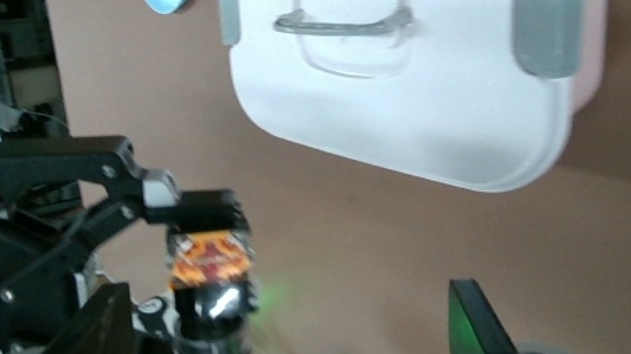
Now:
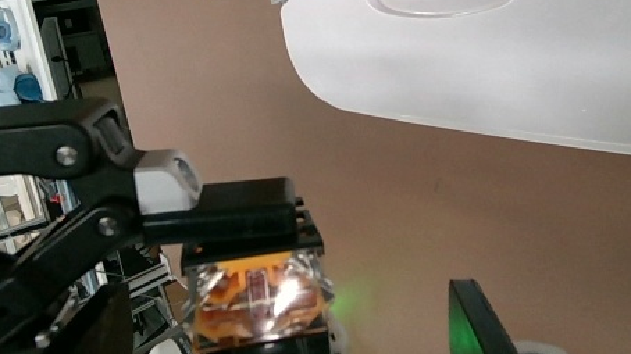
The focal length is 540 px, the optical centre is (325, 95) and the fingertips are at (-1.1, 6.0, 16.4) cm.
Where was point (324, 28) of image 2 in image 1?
[264, 70]
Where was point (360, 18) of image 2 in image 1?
[293, 68]
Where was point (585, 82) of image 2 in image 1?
[444, 138]
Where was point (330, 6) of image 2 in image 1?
[270, 54]
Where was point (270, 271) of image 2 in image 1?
[218, 242]
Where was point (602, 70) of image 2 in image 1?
[454, 131]
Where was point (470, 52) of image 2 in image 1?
[370, 105]
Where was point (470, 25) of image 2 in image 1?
[371, 86]
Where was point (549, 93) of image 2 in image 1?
[422, 142]
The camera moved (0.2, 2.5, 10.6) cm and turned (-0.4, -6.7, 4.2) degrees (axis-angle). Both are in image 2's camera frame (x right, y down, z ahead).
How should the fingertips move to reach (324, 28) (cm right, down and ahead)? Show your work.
In image 1: (264, 70)
Lens distortion: small
Corrected for the turn = (264, 70) rotated by (0.4, 6.7, -4.2) degrees = (326, 69)
Disparity in y = 69 - 28 = 41 px
Pixels from centre = 69 - 95 = -26 px
Depth = (focal length * move down - pixels from centre * move ahead) / disparity = (540 * 2.5 - (-26) * 10.6) / 41 = (1350 - (-275.6)) / 41 = 1625.6 / 41 = 39.6 cm
Right of the camera = (x - centre x) * depth / focal length = (324 - 325) * 39.6 / 540 = -0.1 cm
Down from the camera = (y - centre y) * depth / focal length = (28 - 95) * 39.6 / 540 = -4.9 cm
From the fingertips = (right, down, depth) - fingertips = (-0.1, -4.9, 39.6) - (-1.1, 6.0, 16.4) = (1.0, -10.9, 23.2) cm
Between the fingers? no
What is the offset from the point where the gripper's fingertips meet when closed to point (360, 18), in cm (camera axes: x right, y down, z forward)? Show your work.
In image 1: (293, 68)
Lens distortion: small
Corrected for the turn = (293, 68) rotated by (0.4, 6.7, -4.2) degrees = (354, 64)
Disparity in y = 64 - 18 = 46 px
Pixels from centre = 64 - 95 = -31 px
Depth = (focal length * move down - pixels from centre * move ahead) / disparity = (540 * 2.5 - (-31) * 10.6) / 46 = (1350 - (-328.6)) / 46 = 1678.6 / 46 = 36.5 cm
Right of the camera = (x - centre x) * depth / focal length = (360 - 325) * 36.5 / 540 = 2.4 cm
Down from the camera = (y - centre y) * depth / focal length = (18 - 95) * 36.5 / 540 = -5.2 cm
From the fingertips = (right, down, depth) - fingertips = (2.4, -5.2, 36.5) - (-1.1, 6.0, 16.4) = (3.5, -11.2, 20.1) cm
Between the fingers? no
